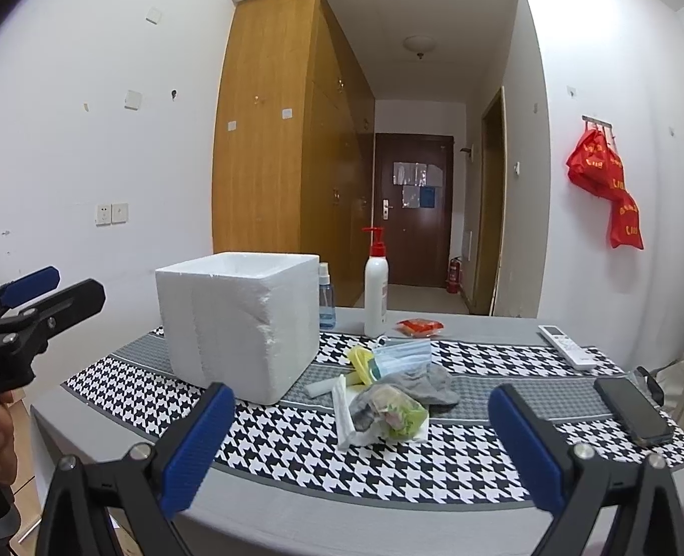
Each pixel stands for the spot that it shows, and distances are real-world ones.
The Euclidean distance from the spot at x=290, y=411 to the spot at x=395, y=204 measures 3.830m.
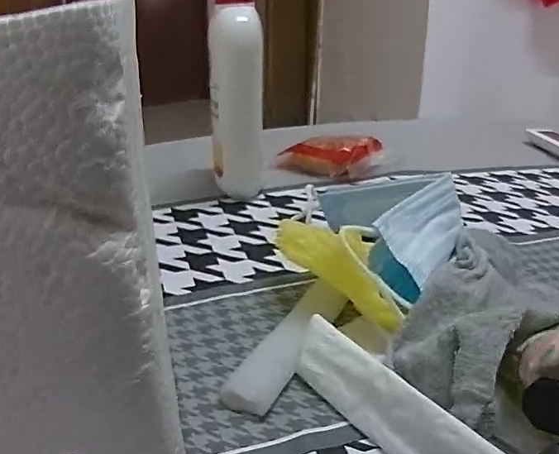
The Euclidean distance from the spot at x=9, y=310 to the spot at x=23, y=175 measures 0.034m.
